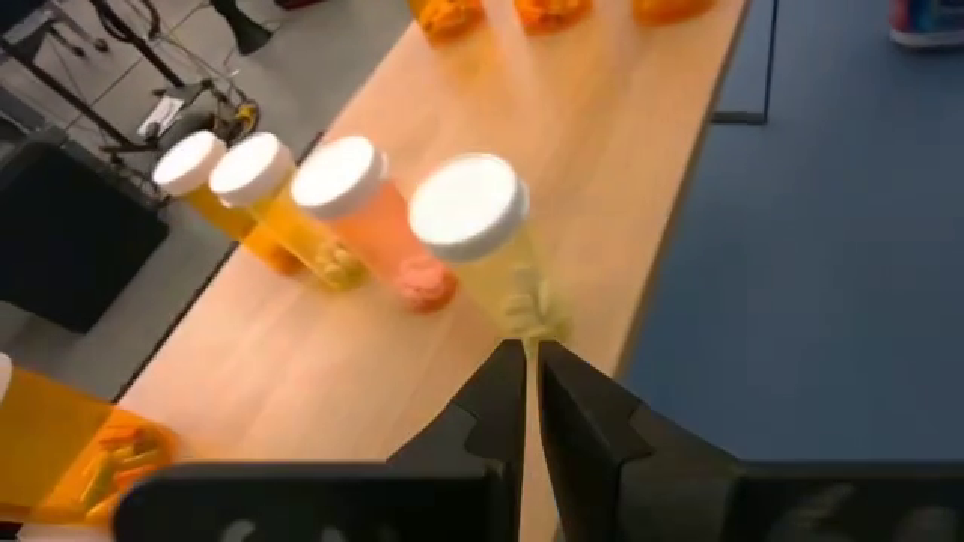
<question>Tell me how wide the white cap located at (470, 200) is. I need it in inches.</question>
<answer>1.0 inches</answer>
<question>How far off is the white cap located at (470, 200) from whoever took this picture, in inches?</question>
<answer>4.2 inches</answer>
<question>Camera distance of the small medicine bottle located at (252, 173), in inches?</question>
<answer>5.9 inches</answer>
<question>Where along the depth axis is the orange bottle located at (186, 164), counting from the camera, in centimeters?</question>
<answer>17.2 centimeters</answer>
